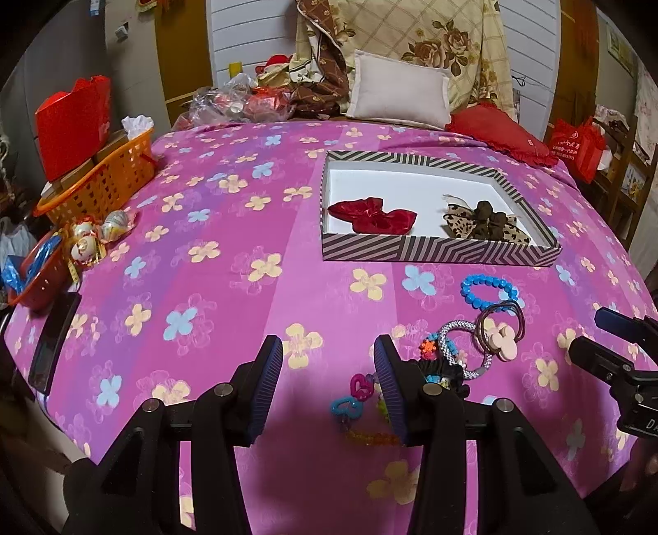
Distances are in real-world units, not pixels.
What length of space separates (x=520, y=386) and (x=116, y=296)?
0.445 metres

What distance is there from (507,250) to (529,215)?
0.465 ft

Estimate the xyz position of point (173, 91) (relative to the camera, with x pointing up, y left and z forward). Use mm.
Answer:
(988, 834, 888)

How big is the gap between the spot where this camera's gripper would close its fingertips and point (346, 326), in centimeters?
8.3

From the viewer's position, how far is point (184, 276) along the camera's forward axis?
0.251m

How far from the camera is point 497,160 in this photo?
518 mm

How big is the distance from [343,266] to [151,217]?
328mm

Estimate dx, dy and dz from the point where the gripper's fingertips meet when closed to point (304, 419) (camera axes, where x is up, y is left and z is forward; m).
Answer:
(-0.067, 0.018, 0.030)

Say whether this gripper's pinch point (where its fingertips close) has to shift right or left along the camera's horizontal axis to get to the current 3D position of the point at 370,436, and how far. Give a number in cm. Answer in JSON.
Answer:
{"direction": "right", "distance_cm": 2.9}

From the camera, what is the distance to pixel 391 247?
243 mm

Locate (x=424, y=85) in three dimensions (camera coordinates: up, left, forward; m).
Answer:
(0.752, -0.375, 0.734)

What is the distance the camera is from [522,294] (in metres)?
0.228

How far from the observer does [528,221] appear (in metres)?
0.300

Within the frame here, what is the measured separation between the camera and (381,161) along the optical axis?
1.278 feet

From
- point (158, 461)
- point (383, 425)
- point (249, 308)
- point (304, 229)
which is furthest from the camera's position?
point (304, 229)

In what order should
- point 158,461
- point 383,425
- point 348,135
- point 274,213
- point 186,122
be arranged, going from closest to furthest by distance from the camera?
1. point 158,461
2. point 383,425
3. point 274,213
4. point 348,135
5. point 186,122

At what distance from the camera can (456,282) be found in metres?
0.242

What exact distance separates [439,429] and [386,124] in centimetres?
94.6

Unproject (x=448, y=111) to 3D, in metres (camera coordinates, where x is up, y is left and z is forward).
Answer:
(0.646, -0.466, 0.755)

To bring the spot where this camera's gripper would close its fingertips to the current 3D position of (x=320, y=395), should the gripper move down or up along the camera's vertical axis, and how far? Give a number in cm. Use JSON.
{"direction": "down", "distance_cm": 5.3}

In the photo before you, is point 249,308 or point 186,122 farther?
point 186,122

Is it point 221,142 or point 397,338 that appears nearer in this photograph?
point 397,338

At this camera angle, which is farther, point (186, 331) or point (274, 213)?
point (274, 213)

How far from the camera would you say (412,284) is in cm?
24.1

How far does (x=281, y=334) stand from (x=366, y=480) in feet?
0.444

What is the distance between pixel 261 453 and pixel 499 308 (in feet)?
0.814

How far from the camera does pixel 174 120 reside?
1020 mm
